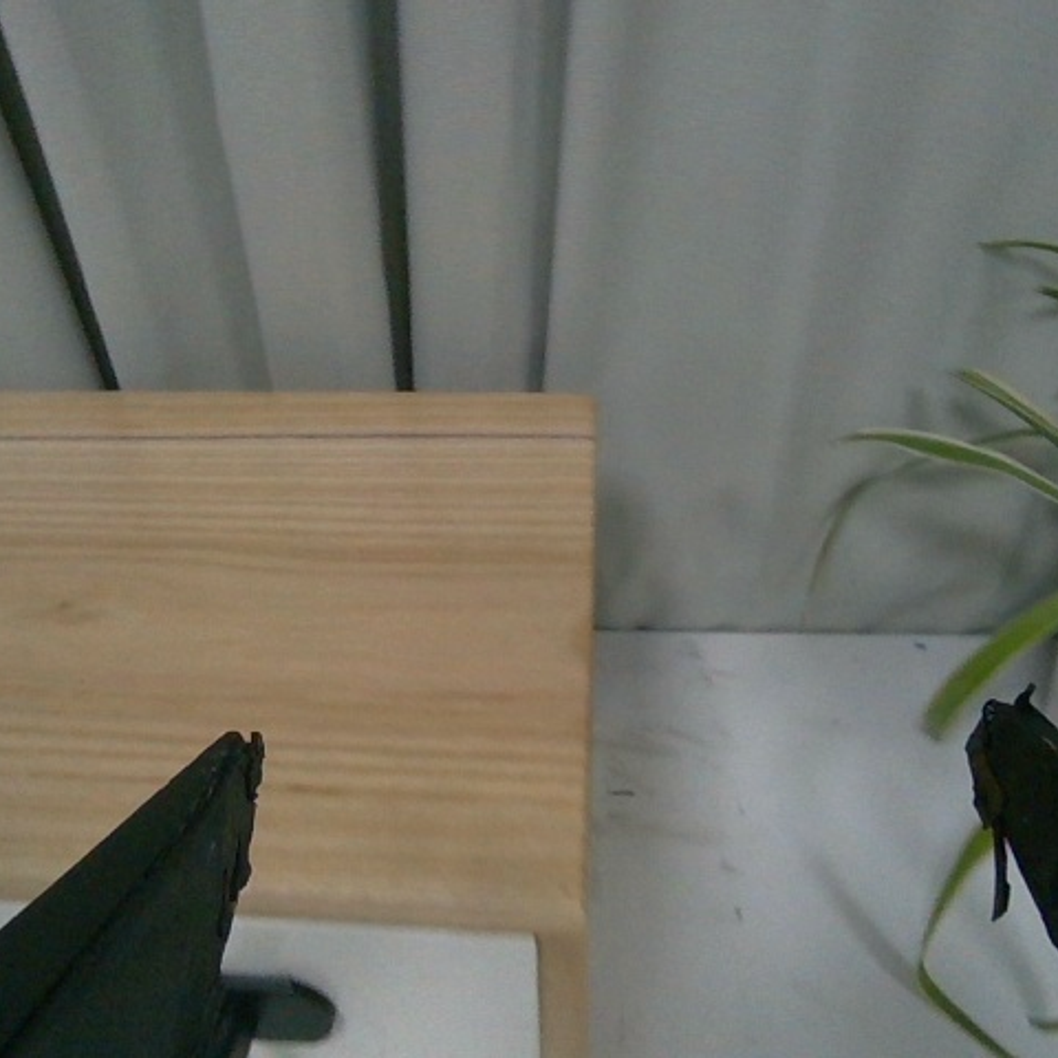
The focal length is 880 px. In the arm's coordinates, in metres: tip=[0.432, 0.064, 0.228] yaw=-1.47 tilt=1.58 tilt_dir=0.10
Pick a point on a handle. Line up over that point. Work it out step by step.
Handle: at (274, 1012)
Spot straight below the gripper: below the picture
Gap right in the picture ≈ -0.073 m
Gap up in the picture ≈ 0.055 m
Picture right, in the arm's axes = (cos(yaw), sin(yaw)) = (cos(-1.47), sin(-1.47)) = (0.101, -0.995)
Picture up, in the arm's axes = (-sin(yaw), cos(yaw)) = (0.995, 0.101)
Move = gap right * picture right + gap up * picture up = -0.073 * (0.101, -0.995) + 0.055 * (0.995, 0.101) = (0.047, 0.078) m
Target = tip + move = (0.432, 0.064) + (0.047, 0.078) = (0.479, 0.142) m
Distance to move = sqrt(0.047^2 + 0.078^2) = 0.091 m
Lined up already (within 0.02 m)? 0.091 >= 0.02, so no
